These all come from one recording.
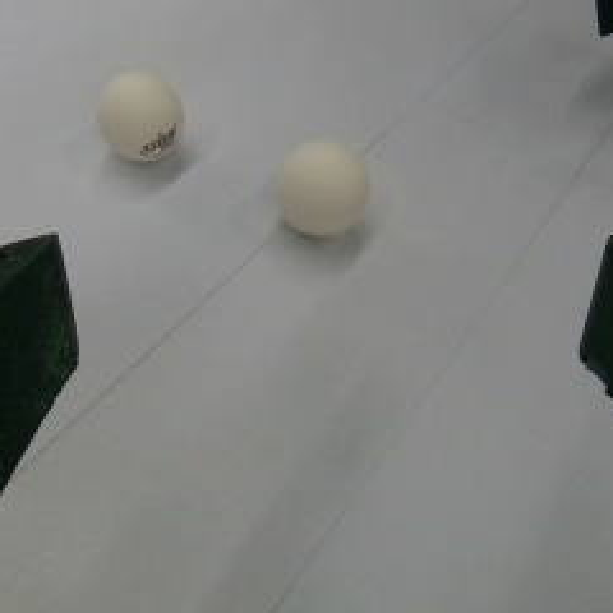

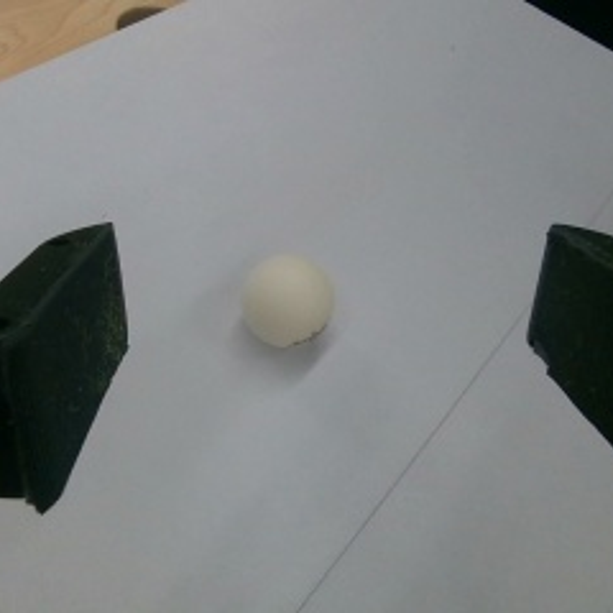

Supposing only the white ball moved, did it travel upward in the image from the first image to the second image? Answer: no
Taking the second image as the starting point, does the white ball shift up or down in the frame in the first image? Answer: up
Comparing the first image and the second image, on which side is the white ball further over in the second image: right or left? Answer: right
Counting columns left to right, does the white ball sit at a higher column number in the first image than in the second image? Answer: no
